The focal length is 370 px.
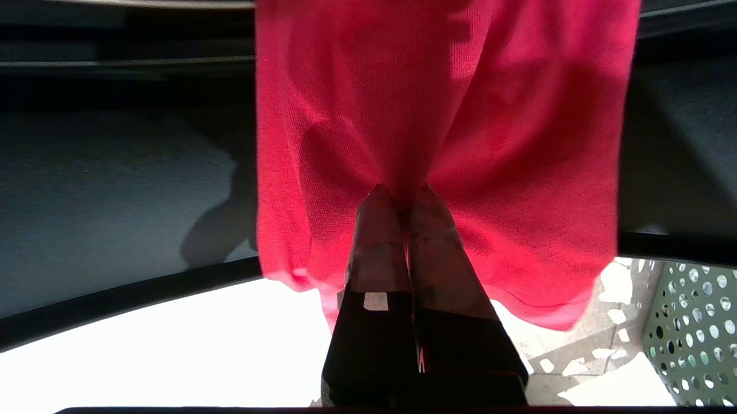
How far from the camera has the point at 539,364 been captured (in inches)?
23.08

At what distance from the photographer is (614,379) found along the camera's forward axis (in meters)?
0.58

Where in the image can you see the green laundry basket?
(690,328)
